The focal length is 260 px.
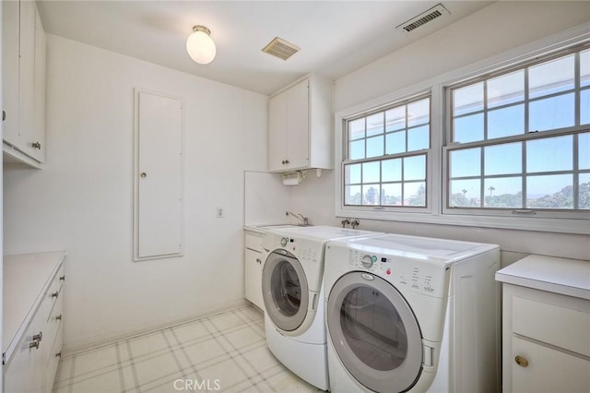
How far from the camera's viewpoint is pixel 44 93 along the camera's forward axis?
1954 mm

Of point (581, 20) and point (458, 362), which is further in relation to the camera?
point (581, 20)

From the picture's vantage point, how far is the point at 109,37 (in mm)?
2055

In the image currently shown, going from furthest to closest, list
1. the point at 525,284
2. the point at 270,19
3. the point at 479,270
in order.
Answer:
the point at 270,19 > the point at 479,270 > the point at 525,284

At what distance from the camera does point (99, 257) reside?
2.19 metres

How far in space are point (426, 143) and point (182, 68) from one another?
7.69ft

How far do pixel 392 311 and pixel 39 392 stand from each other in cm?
172

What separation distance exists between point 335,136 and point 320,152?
0.26 m

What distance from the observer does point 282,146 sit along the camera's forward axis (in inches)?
117

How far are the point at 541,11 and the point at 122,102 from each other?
10.0 feet

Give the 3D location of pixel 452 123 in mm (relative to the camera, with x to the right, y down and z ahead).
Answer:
(1175, -548, 1967)

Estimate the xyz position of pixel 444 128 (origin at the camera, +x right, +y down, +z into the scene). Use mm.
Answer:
(1123, -508, 1973)

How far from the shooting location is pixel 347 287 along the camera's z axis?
1512 millimetres

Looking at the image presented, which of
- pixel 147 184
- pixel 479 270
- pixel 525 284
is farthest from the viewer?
pixel 147 184

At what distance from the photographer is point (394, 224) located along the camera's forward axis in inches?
89.4

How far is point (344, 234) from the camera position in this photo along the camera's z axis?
80.0 inches

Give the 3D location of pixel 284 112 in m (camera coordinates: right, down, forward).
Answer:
(-0.12, -0.95, 2.95)

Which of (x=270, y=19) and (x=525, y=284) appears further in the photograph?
(x=270, y=19)

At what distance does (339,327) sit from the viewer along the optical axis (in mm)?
1565

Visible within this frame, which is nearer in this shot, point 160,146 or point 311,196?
point 160,146

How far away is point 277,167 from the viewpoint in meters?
3.08

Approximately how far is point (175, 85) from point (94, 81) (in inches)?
25.5

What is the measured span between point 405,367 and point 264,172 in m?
2.42
